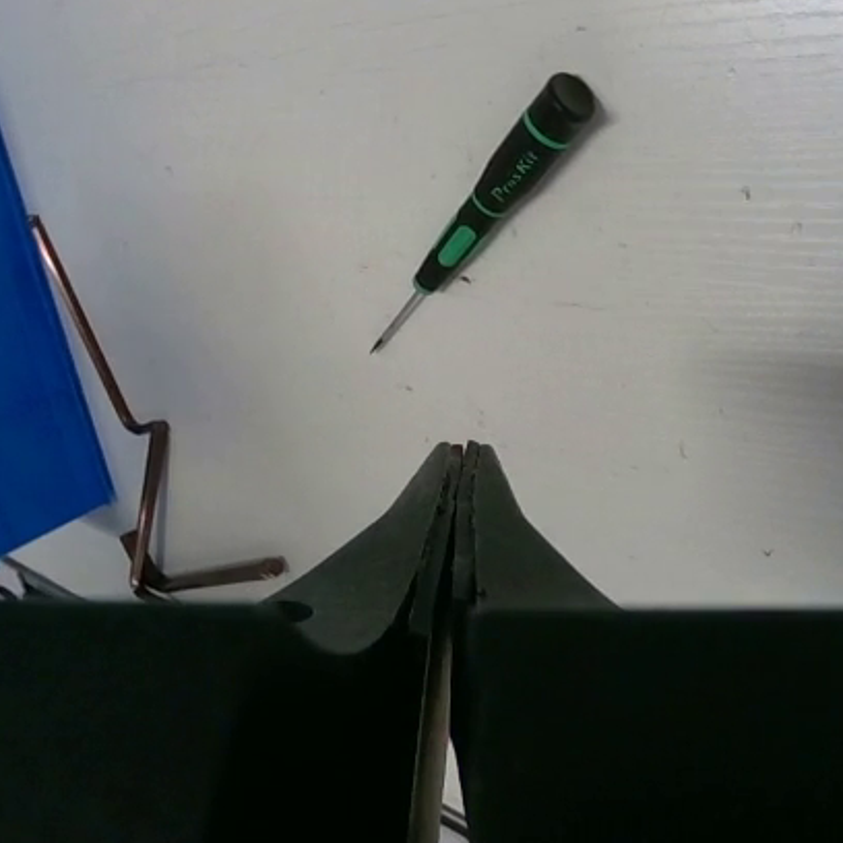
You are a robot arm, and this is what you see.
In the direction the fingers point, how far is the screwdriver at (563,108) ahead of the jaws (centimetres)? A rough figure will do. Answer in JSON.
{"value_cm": 12}
